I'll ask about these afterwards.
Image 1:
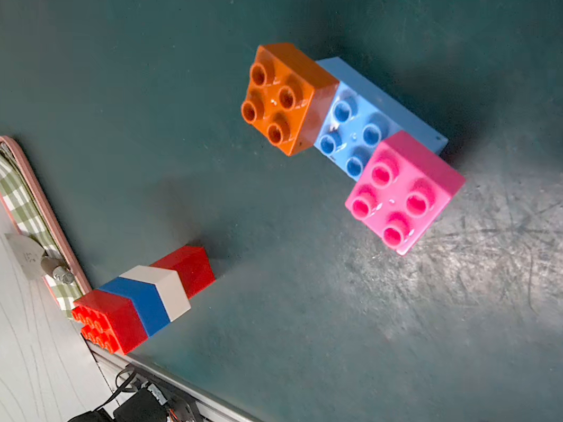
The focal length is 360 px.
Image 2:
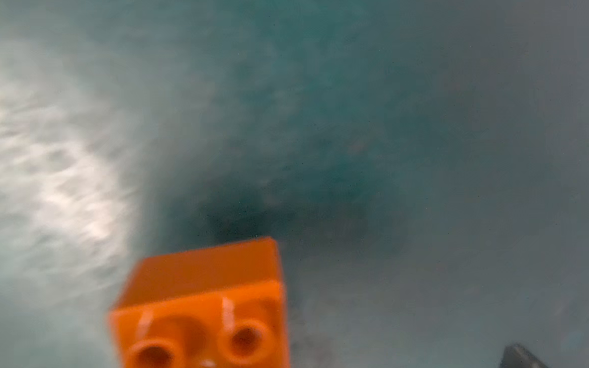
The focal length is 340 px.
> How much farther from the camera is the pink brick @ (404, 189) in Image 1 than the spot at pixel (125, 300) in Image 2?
6.4 cm
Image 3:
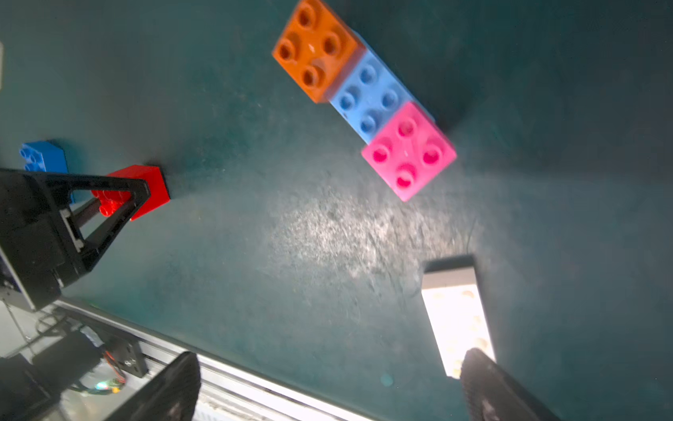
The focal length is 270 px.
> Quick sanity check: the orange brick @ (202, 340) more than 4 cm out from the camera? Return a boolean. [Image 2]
True
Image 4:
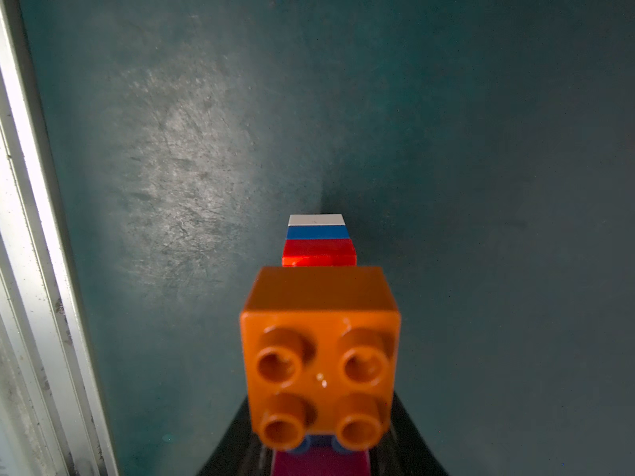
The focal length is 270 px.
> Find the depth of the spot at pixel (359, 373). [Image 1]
23.8 cm
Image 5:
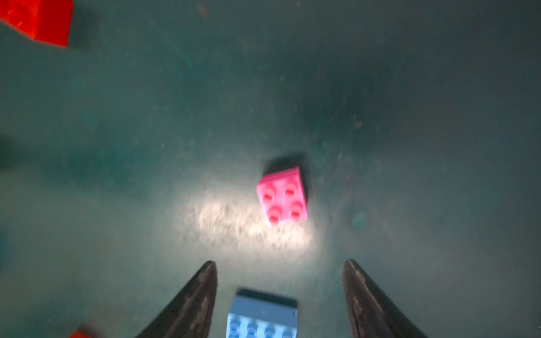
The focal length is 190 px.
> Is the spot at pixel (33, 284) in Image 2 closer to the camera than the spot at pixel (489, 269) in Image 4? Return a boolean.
True
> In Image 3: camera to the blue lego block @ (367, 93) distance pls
14.6 cm
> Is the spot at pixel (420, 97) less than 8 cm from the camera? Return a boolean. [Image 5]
False
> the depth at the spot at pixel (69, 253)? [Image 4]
20.5 cm
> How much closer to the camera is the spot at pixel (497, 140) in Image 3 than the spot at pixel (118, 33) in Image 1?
13.1 cm
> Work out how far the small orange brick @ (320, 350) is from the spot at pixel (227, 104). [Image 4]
17.3 cm
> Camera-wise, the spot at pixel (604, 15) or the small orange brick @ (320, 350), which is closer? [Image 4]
The small orange brick @ (320, 350)
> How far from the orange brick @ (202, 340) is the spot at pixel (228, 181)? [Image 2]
4.4 cm
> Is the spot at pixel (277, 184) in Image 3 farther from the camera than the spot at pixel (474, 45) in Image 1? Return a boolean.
True
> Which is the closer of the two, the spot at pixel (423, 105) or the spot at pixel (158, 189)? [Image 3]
The spot at pixel (423, 105)
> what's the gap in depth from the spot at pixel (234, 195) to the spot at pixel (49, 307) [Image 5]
6.7 cm
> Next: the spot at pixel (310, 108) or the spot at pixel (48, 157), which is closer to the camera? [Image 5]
The spot at pixel (310, 108)
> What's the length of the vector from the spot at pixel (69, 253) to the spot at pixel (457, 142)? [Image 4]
30.8 cm
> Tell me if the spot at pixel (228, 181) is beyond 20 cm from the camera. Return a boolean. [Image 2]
False
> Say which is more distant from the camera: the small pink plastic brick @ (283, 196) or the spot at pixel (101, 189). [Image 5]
The spot at pixel (101, 189)
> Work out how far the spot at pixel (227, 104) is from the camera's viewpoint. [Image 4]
17.9 cm
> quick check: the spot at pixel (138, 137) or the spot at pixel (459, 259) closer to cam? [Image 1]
The spot at pixel (459, 259)
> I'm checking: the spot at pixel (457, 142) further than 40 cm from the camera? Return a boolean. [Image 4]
False
